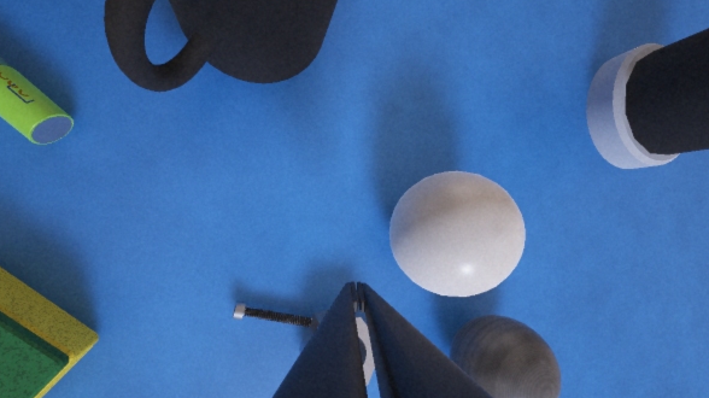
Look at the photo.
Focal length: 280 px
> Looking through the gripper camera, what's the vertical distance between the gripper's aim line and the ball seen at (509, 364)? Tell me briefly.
4.8 cm down in the tool frame.
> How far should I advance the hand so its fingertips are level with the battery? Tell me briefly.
1.2 cm in the pointing direction.
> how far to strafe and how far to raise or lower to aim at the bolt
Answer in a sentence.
Shift it 4.4 cm left and 3.0 cm down.
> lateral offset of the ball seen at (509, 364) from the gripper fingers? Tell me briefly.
Looks like 8.0 cm right.
